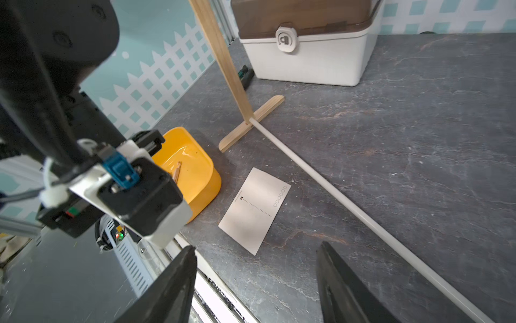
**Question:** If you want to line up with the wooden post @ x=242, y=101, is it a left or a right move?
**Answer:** left

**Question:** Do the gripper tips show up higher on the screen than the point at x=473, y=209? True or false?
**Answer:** false

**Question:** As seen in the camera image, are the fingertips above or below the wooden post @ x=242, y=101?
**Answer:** below

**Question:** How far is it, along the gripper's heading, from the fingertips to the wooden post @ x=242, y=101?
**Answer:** 387 mm

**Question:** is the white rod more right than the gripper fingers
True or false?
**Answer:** true

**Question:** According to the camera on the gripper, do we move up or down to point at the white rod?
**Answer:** down

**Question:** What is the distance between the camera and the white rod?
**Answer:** 223 mm

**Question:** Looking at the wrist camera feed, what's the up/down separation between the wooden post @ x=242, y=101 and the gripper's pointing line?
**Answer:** up by 3 mm

